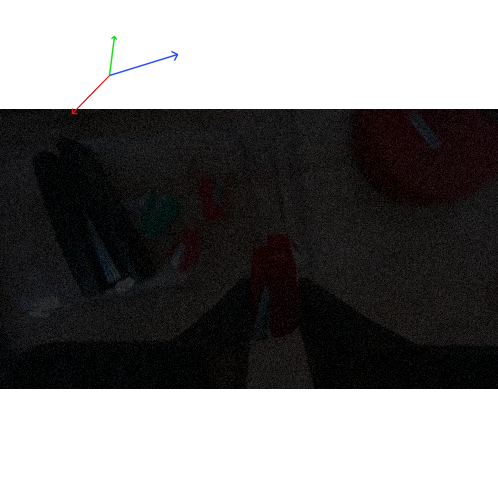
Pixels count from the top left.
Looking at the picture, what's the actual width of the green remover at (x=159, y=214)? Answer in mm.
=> ~25 millimeters
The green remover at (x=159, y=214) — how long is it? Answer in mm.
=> ~37 millimeters
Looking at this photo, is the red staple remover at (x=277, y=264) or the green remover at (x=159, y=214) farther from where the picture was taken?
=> the green remover
